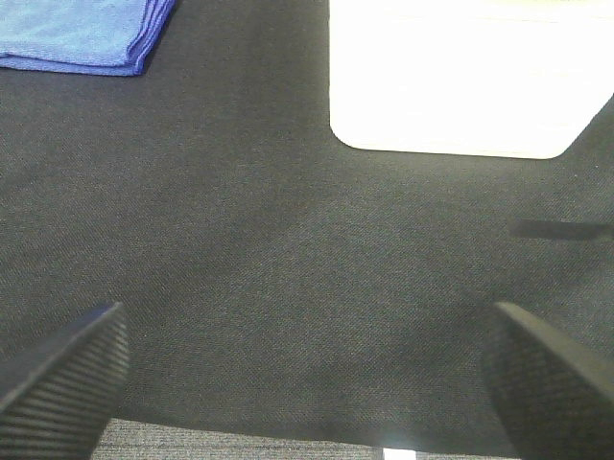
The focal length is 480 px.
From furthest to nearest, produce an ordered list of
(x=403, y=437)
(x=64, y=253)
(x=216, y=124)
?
(x=216, y=124)
(x=64, y=253)
(x=403, y=437)

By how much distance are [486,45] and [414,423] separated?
24.1 centimetres

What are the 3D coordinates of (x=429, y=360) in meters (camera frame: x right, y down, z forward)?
(0.079, 0.096, 0.313)

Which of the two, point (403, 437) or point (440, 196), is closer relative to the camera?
point (403, 437)

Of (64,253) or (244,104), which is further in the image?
(244,104)

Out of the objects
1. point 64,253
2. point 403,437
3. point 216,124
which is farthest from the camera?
point 216,124

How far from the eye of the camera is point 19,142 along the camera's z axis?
41.7cm

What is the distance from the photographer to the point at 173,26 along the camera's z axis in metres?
0.51

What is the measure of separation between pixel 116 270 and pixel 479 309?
25.7 cm

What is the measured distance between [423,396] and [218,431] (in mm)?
128

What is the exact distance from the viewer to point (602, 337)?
32.2 cm

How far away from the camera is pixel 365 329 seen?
32.5 centimetres

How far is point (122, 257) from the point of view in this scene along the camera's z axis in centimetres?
35.3

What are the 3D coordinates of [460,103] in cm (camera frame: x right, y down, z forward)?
(11.3, -8.2, 35.7)

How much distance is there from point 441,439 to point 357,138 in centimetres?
23.2

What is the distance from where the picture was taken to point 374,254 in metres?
0.36

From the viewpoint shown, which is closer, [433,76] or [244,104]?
[433,76]

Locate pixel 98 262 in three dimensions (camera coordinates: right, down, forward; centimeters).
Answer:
(-15.2, 3.5, 35.1)

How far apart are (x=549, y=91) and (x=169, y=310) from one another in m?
0.30

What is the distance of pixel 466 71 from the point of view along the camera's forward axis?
1.083ft

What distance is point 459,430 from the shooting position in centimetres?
29.2

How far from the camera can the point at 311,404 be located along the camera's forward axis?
299 millimetres

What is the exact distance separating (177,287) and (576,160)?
0.34m
